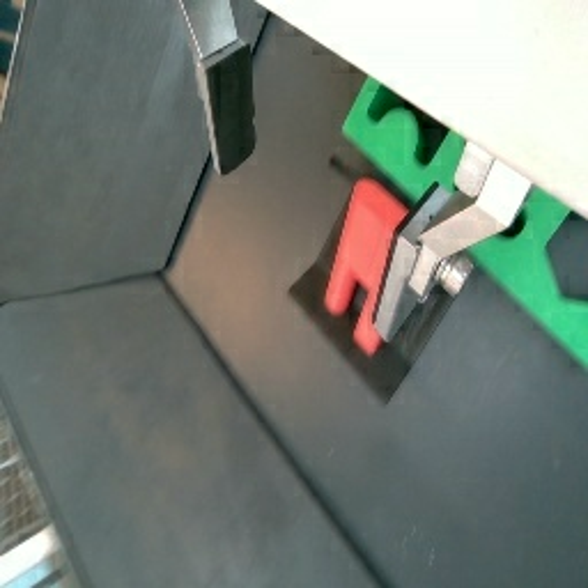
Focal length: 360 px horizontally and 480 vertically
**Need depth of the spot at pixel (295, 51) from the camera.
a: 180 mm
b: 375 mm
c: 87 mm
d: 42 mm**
b

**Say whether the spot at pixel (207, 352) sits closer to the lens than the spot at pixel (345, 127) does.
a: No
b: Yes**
a

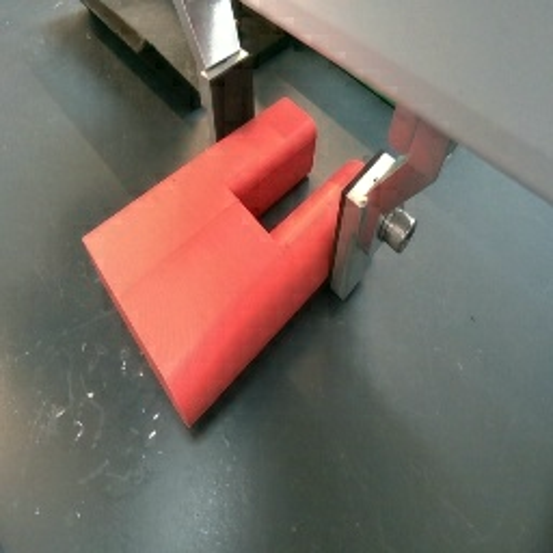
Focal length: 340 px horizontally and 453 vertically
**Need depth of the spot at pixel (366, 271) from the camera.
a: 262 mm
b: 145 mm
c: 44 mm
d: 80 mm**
b

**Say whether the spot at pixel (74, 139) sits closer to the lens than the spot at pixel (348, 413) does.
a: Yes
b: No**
b

